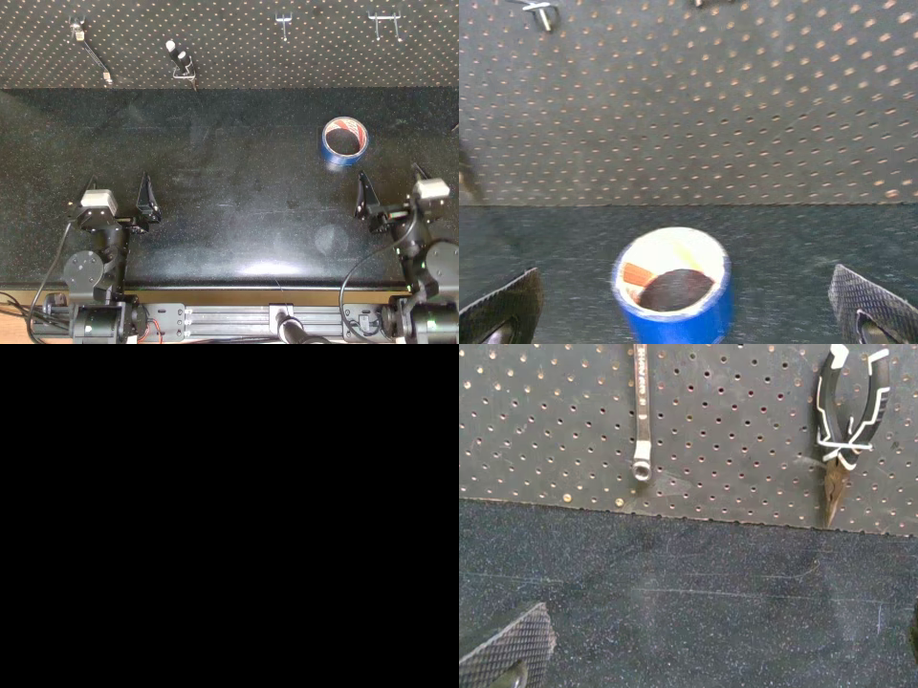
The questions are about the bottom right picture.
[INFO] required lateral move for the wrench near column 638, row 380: left
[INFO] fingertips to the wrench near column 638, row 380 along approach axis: 24.2 centimeters
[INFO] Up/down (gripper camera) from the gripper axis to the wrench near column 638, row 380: up
